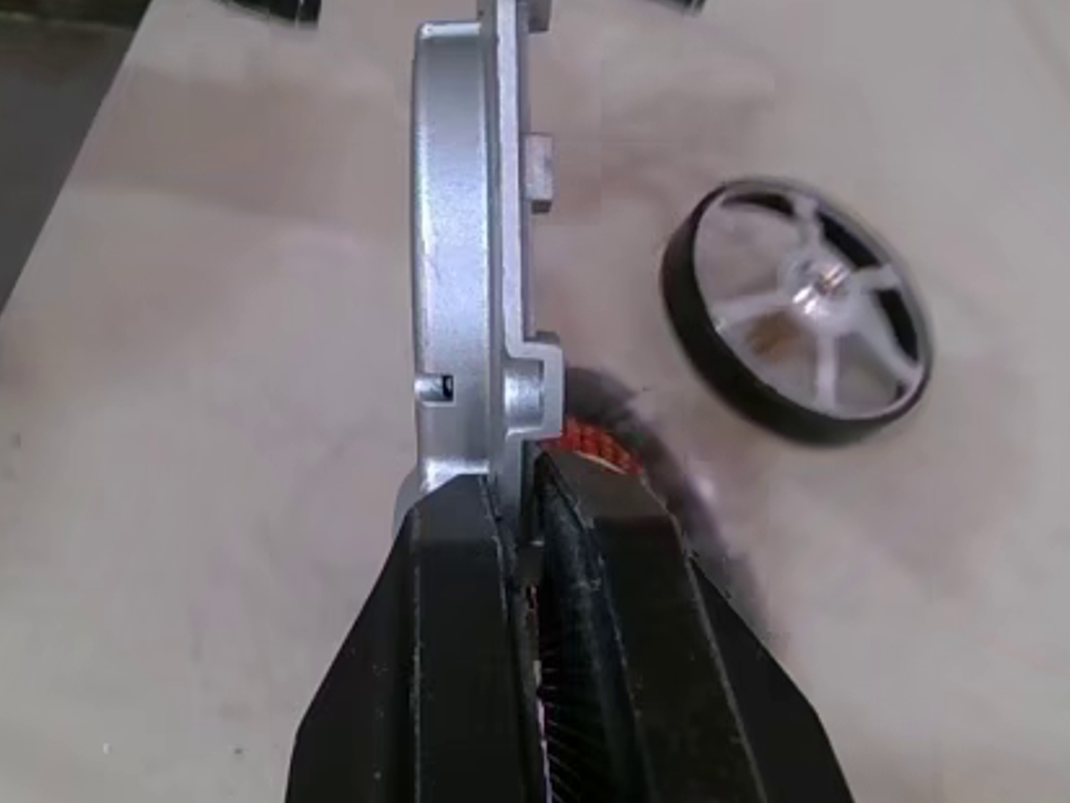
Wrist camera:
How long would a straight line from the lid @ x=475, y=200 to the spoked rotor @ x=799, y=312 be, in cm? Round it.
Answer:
around 22 centimetres
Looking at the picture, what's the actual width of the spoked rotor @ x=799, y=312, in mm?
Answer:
around 83 millimetres
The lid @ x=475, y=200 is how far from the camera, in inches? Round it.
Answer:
around 4 inches
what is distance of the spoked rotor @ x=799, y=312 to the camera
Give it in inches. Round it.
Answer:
around 12 inches
